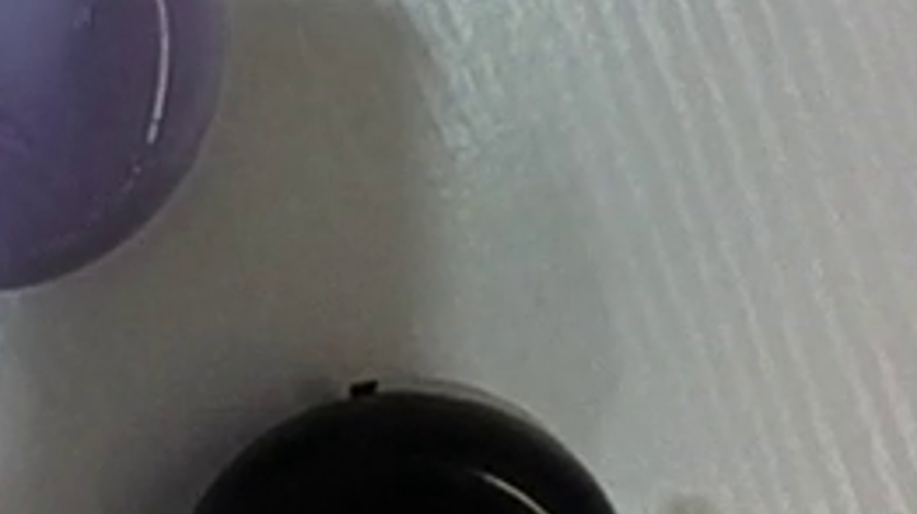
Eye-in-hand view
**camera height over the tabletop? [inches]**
5.0 inches

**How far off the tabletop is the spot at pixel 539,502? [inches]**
0.8 inches

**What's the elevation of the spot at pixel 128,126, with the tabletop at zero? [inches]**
0.6 inches

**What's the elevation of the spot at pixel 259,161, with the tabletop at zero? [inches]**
0.0 inches

